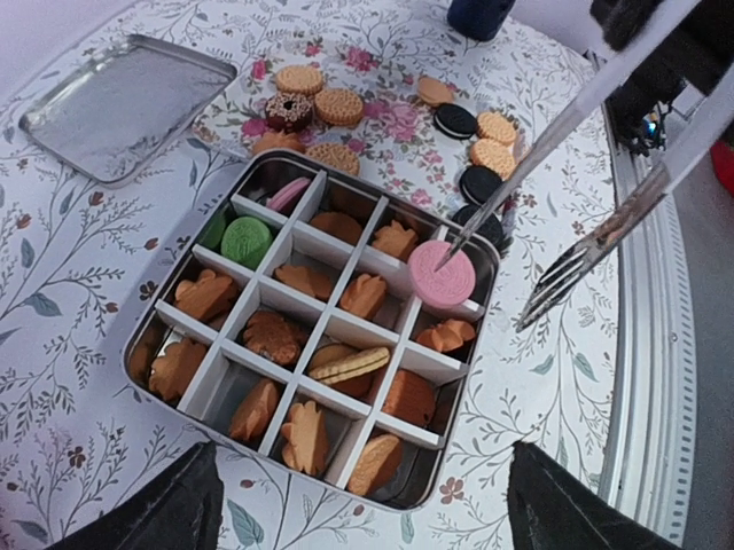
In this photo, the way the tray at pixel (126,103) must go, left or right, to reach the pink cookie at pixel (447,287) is right.
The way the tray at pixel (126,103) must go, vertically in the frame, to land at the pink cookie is down.
